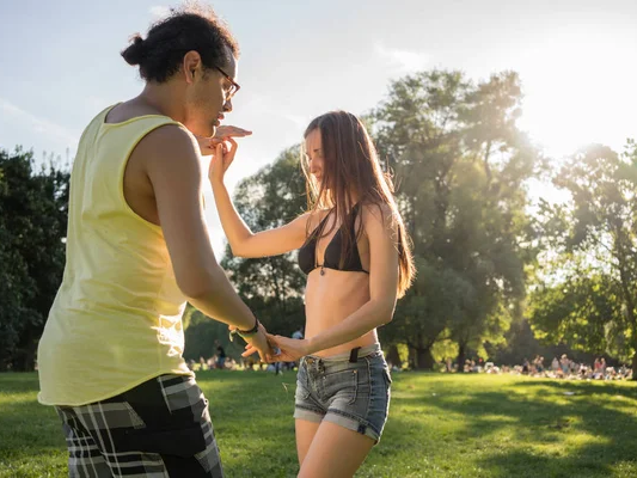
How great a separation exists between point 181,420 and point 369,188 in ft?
6.51

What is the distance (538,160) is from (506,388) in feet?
82.4

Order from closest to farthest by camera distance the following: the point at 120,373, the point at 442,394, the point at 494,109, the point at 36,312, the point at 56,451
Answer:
the point at 120,373
the point at 56,451
the point at 442,394
the point at 36,312
the point at 494,109

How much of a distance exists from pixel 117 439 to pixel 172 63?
4.25 ft

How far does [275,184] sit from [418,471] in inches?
1802

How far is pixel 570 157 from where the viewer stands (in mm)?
33754

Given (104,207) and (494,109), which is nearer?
(104,207)

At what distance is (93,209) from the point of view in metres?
2.40

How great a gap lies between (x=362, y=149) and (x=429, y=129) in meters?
47.0

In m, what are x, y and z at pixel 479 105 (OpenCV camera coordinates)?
(11.06, -9.13, 48.86)

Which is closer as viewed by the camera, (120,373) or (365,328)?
(120,373)

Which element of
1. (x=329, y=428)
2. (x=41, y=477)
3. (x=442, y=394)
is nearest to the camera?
(x=329, y=428)

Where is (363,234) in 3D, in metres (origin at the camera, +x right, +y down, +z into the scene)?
(0.25, -0.02, 3.89)

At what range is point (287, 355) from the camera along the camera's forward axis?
3.42 m

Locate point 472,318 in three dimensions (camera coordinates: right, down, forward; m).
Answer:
(9.54, 4.92, 44.12)

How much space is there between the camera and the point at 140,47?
2.55 meters

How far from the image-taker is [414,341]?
156 feet

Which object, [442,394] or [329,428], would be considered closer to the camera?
[329,428]

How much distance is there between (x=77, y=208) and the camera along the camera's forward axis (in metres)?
2.50

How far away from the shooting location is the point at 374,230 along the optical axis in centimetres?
382

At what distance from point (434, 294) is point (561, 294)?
8603 millimetres

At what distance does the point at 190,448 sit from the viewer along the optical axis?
239cm

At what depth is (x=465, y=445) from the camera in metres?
12.5
